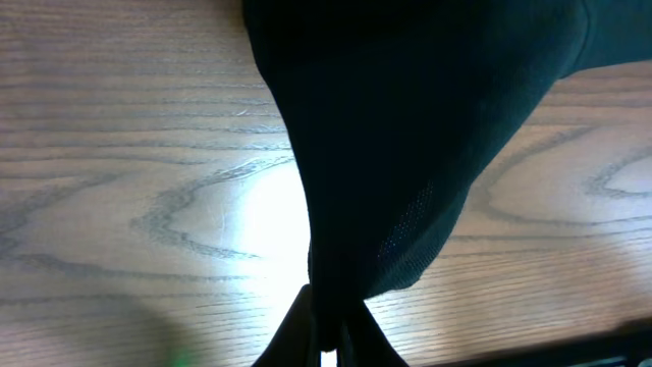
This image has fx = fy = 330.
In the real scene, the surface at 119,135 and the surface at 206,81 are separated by 0.055 m, point to point.
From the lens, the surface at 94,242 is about 0.195 m away.
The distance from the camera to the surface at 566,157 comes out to 0.228 m.
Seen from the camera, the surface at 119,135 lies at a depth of 0.175 m.
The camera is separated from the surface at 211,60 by 0.169 m.
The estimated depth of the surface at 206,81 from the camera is 0.172 m.
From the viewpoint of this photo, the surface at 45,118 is 0.167 m away.
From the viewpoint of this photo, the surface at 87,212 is 0.188 m away.
